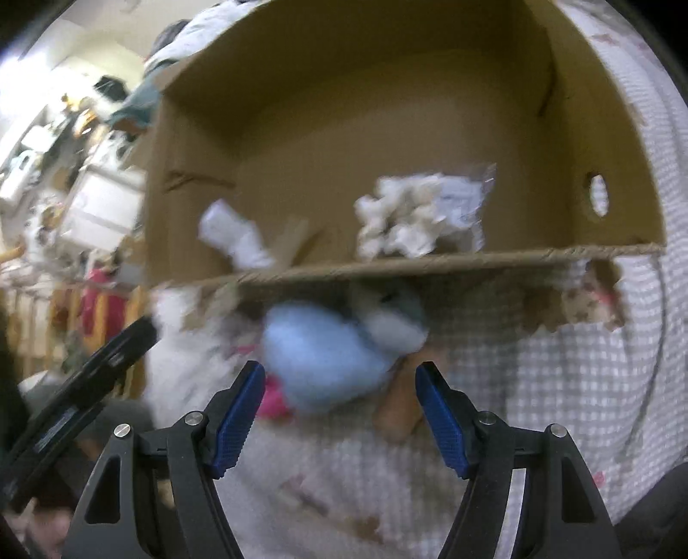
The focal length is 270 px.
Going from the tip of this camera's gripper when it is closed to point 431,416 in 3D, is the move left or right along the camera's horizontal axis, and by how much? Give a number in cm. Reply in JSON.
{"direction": "right", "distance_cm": 3.3}

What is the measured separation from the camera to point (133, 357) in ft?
0.367

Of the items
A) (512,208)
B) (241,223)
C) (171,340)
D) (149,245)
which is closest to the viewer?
(512,208)

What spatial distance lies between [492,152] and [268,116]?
0.206 meters

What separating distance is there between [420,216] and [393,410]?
102 millimetres

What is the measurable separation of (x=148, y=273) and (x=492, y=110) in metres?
0.274

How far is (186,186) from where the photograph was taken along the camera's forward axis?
0.185 metres

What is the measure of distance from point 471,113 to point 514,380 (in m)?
0.171

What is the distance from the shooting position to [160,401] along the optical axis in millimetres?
233

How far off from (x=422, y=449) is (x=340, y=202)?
0.551ft

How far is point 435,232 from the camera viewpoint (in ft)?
0.434

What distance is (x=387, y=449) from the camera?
12.5cm

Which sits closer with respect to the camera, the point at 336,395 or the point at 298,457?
the point at 336,395

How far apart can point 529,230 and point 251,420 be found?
17.5cm

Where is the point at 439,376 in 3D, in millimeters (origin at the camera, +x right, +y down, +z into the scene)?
(38, 31, 96)

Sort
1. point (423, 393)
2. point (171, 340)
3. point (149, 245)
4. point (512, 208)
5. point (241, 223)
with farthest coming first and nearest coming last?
point (171, 340)
point (241, 223)
point (149, 245)
point (512, 208)
point (423, 393)

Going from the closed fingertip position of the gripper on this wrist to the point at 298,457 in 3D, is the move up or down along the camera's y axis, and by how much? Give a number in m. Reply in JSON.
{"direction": "down", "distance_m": 0.064}

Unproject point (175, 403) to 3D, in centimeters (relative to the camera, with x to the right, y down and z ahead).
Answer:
(-17.0, 10.8, 21.6)

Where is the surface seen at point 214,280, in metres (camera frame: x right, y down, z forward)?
(-0.063, -0.009, 0.120)

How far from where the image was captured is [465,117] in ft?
0.448

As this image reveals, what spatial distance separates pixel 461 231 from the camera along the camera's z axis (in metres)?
0.128

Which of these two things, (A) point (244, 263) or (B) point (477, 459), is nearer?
(B) point (477, 459)

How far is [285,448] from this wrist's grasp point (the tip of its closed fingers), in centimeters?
7.5

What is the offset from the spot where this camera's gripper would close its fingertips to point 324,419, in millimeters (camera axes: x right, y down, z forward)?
(-12, 36, 19)

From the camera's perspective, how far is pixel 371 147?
0.559 feet

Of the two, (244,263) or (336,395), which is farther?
(244,263)

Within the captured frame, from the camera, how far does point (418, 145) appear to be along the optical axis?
0.155 m
